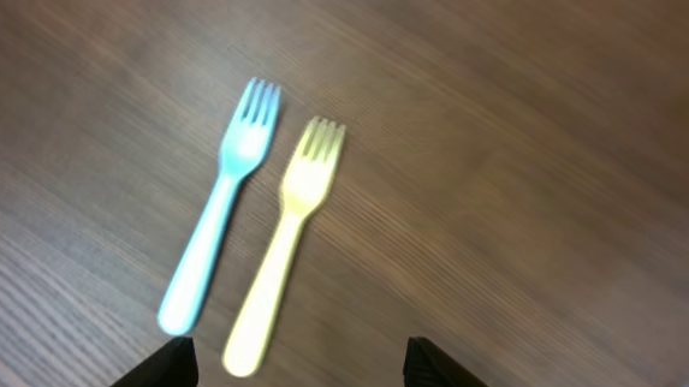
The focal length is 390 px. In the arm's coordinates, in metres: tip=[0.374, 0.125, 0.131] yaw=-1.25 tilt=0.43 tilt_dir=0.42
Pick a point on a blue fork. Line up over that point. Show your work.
Blue fork: pixel (218, 210)
Spot straight below the gripper: (314, 265)
Offset right in the picture ≈ -0.059 m
Offset up in the picture ≈ 0.033 m
Picture right, in the arm's axes = (cos(yaw), sin(yaw)) = (cos(-1.25), sin(-1.25)) = (0.315, -0.949)
Picture up, in the arm's axes = (-sin(yaw), cos(yaw)) = (0.949, 0.315)
Move = offset right · picture right + offset up · picture up = -0.059 · (0.315, -0.949) + 0.033 · (0.949, 0.315) = (0.013, 0.066) m
New position = tip + move = (0.374, 0.125) + (0.013, 0.066) = (0.387, 0.191) m
Distance to move = √(0.013² + 0.066²) = 0.067 m
Lined up already (within 0.02 m)? 0.067 ≥ 0.02, so no
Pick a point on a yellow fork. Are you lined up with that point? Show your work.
Yellow fork: pixel (285, 240)
Spot straight below the gripper: (314, 265)
Offset right in the picture ≈ -0.017 m
Offset up in the picture ≈ 0.015 m
Picture right, in the arm's axes = (cos(yaw), sin(yaw)) = (cos(-1.25), sin(-1.25)) = (0.315, -0.949)
Picture up, in the arm's axes = (-sin(yaw), cos(yaw)) = (0.949, 0.315)
Move = offset right · picture right + offset up · picture up = -0.017 · (0.315, -0.949) + 0.015 · (0.949, 0.315) = (0.009, 0.021) m
New position = tip + move = (0.374, 0.125) + (0.009, 0.021) = (0.383, 0.146) m
Distance to move = √(0.009² + 0.021²) = 0.023 m
Lined up (within 0.02 m)? 0.023 ≥ 0.02, so no
